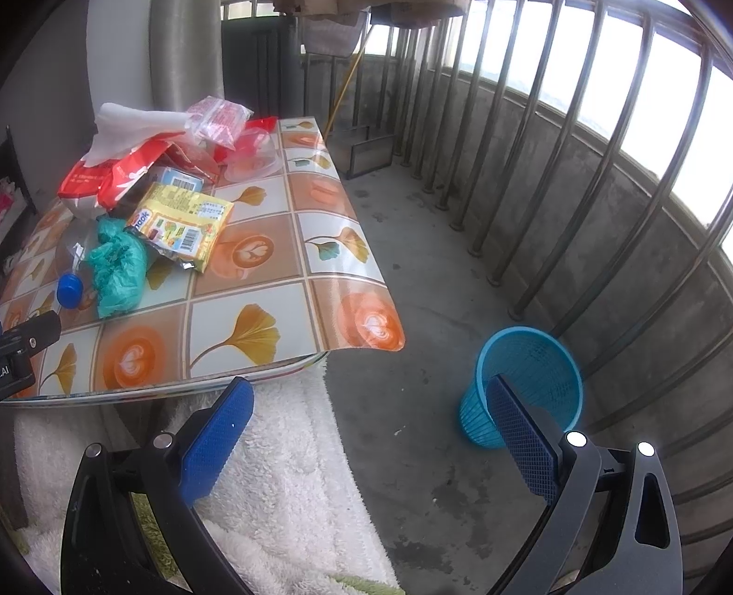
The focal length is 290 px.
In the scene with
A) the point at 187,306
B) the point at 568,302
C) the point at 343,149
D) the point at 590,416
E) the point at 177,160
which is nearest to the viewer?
the point at 187,306

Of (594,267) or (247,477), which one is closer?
(247,477)

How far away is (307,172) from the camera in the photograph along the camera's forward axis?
350mm

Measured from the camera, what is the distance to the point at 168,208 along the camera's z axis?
219 mm

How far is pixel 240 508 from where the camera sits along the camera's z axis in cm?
14.2

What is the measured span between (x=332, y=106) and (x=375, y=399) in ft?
4.875

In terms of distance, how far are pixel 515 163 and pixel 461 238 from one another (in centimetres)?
37.5

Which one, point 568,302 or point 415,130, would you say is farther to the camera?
point 415,130

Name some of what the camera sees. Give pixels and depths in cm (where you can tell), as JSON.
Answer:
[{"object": "crumpled green plastic bag", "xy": [116, 270]}, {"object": "yellow snack wrapper", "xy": [187, 224], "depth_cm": 22.4}, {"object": "blue cap", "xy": [68, 290]}, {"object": "tiled-pattern table", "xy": [252, 294], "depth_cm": 21.0}, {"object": "blue mesh waste basket", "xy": [527, 382]}, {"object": "red-and-white tissue pack", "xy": [113, 172]}]

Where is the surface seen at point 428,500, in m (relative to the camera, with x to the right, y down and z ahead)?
(0.125, 0.415, 0.472)

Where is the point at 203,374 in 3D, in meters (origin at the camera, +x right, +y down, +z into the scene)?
(-0.109, 0.051, 0.166)

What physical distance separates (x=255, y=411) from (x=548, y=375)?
0.578m

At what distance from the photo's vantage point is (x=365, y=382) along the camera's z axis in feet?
2.079

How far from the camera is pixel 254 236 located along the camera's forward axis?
255 mm

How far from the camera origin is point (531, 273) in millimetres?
830

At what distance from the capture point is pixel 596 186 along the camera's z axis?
0.436 meters

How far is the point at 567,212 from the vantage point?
0.638 meters

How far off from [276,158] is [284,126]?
17.7 centimetres
